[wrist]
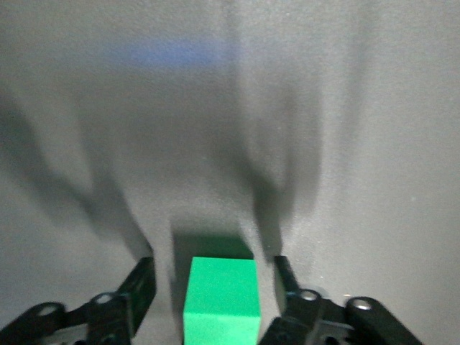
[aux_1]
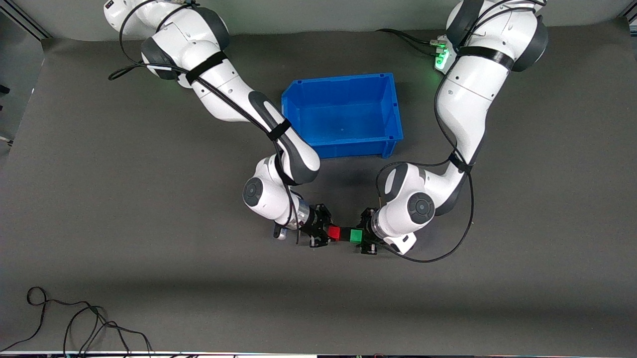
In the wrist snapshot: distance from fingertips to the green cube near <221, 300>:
4.4 cm.
